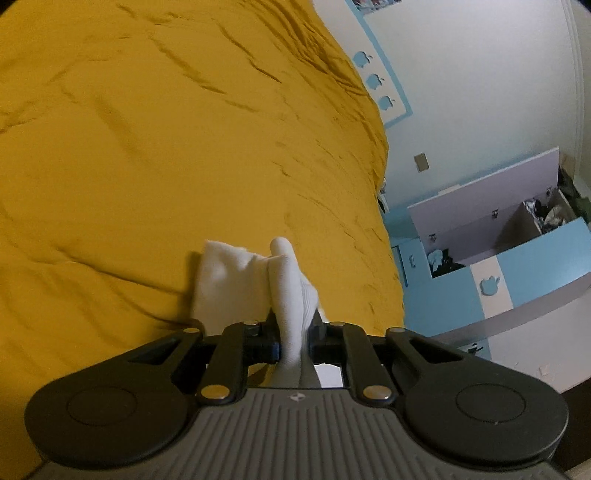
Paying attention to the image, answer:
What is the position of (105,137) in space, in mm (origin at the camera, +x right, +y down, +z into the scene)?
(-189, -109, 206)

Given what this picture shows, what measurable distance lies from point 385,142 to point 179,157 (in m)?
1.70

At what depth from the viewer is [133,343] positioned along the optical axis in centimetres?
16.0

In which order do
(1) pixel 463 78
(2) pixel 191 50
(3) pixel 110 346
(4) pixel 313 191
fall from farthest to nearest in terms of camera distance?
(1) pixel 463 78, (4) pixel 313 191, (2) pixel 191 50, (3) pixel 110 346

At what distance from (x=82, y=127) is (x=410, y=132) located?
2179mm

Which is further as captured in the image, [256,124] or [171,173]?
[256,124]

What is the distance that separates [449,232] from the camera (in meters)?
2.04

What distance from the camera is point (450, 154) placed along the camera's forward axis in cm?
197.5

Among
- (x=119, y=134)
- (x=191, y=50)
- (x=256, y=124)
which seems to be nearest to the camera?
(x=119, y=134)

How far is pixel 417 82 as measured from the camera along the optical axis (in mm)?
1592

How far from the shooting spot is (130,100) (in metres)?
0.24

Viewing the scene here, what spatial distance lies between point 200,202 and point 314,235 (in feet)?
0.95

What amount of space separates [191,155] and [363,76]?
69.18 inches

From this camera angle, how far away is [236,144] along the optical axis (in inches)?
16.50

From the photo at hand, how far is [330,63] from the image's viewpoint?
4.042 feet

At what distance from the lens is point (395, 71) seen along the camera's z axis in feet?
5.09

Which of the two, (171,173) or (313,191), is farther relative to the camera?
(313,191)

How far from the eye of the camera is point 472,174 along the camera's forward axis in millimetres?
2079

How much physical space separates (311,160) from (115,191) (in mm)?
583

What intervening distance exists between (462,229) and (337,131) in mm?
1471

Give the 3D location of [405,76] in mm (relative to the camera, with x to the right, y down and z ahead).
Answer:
(753, -1214, 1578)

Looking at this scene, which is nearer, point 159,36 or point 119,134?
point 119,134

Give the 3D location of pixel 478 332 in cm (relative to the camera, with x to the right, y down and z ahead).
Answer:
(131.8, 61.4, 165.4)
